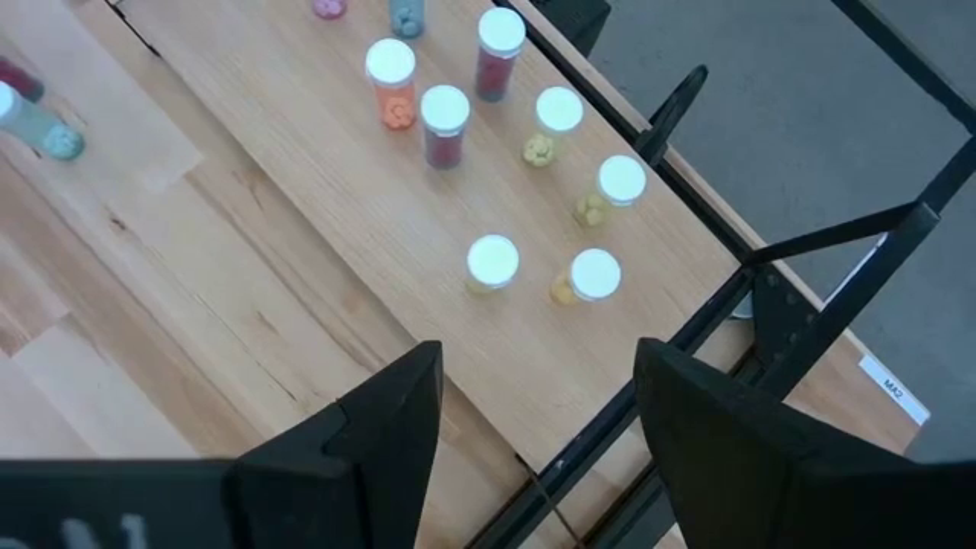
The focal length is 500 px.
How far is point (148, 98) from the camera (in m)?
0.35
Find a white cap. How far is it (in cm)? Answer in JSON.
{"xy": [595, 272], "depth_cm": 25.9}
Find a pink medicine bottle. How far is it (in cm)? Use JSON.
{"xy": [499, 23], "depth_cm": 27.6}
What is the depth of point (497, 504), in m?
0.34
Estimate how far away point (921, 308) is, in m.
1.35
